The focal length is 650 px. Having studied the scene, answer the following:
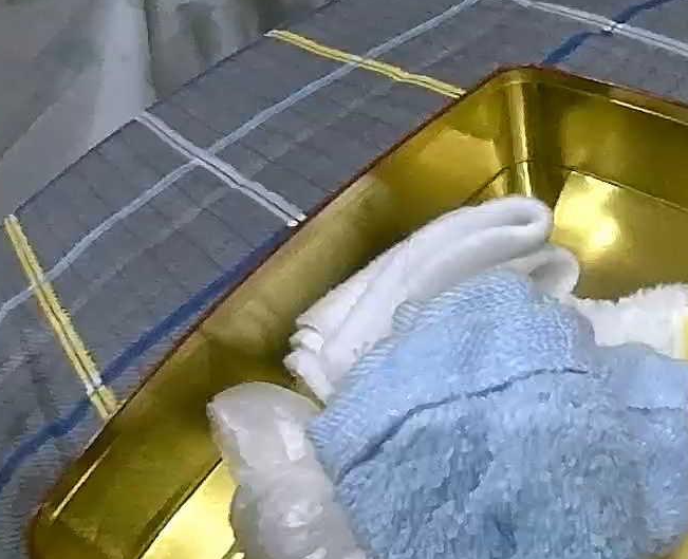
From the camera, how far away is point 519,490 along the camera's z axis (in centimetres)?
9.5

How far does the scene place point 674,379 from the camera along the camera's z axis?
0.350 feet

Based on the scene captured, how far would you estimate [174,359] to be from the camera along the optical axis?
18.1 centimetres

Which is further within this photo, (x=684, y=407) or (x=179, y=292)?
(x=179, y=292)

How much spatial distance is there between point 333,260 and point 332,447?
0.353 ft

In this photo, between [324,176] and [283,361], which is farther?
[324,176]

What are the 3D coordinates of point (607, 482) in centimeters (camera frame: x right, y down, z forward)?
(4.2, 3.2, 9.4)

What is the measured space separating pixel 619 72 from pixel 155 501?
0.936 ft

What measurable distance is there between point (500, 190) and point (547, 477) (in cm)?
17.7

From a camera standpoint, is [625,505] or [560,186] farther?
[560,186]

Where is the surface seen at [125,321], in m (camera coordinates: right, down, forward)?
(-0.097, 0.015, 0.277)

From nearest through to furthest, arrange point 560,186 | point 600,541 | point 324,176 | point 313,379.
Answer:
point 600,541
point 313,379
point 560,186
point 324,176

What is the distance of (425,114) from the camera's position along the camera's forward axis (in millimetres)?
318

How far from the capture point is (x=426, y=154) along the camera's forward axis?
0.743ft

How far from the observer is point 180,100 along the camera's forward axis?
0.421 metres

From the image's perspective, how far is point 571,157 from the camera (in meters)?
0.249

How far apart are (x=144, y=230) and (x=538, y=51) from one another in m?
0.227

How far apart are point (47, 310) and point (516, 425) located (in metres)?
0.273

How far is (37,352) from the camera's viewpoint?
11.27 inches

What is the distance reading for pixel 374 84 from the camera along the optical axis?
0.357 metres

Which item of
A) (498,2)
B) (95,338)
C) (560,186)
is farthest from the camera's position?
(498,2)

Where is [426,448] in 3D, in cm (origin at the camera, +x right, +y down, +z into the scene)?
(1.3, 2.7, 10.3)

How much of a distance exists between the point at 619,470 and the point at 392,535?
1.55 inches
